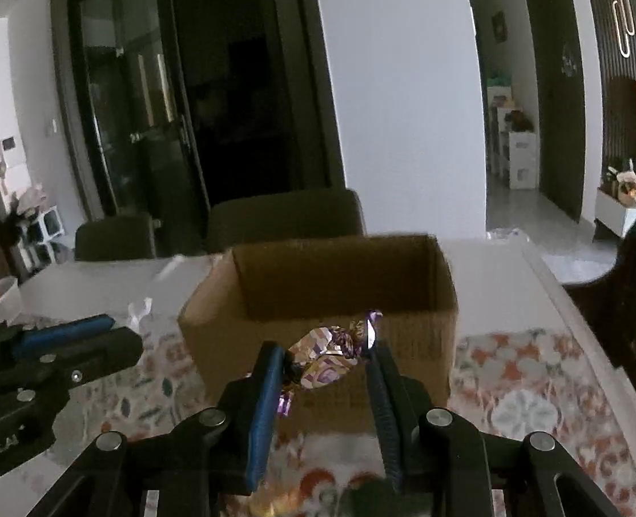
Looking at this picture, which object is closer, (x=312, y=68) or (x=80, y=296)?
(x=80, y=296)

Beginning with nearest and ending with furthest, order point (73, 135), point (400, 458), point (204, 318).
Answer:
point (400, 458)
point (204, 318)
point (73, 135)

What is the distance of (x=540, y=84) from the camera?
2.524 meters

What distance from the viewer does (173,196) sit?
5.774ft

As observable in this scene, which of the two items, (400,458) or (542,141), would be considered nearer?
(400,458)

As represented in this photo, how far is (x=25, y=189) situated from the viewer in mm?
1735

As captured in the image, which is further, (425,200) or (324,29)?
(425,200)

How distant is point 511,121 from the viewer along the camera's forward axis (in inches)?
120.03

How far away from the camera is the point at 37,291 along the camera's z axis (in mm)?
790

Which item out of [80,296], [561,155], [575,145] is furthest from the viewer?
[561,155]

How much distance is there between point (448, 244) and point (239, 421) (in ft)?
2.130

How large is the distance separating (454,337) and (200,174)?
1644 millimetres

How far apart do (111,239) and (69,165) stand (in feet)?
4.123

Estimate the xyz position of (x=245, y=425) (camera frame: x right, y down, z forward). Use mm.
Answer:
(-17, 39, 74)

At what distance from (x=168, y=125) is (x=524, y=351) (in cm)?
176.3

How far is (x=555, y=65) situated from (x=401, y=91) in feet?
7.145

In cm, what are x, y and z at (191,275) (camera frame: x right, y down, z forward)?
(-27.2, 3.7, 72.4)

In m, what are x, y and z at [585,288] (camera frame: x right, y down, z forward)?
(0.480, 0.055, 0.498)

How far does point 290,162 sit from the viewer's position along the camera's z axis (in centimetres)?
161.4

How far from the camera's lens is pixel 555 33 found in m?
1.971

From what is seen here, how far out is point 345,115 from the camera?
51.42 inches

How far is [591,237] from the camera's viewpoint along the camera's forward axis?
2.003 metres

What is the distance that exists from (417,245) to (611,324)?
489mm
